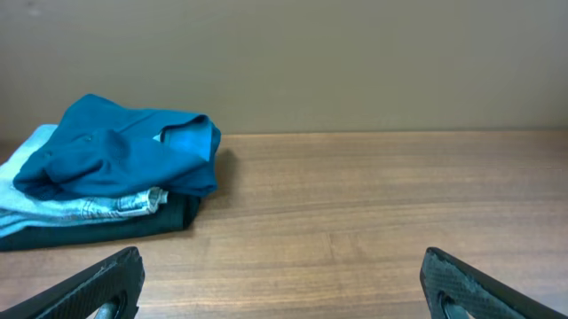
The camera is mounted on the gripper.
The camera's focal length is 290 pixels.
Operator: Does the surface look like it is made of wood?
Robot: Yes, it has a wood look.
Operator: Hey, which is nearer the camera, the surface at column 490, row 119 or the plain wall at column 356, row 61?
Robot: Closer: the plain wall at column 356, row 61
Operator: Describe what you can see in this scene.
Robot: A small pile of blue, pale and dark green fabric sits at the left on a wooden surface. Behind it is a plain greyish-beige wall, and the rest of the surface is mostly bare. Two dark gripper fingers show at the bottom left and bottom right corners.
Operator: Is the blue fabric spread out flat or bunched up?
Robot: The blue fabric is bunched up in a loose heap.
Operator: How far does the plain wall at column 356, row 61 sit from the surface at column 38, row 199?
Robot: They're about 53.7 cm apart.
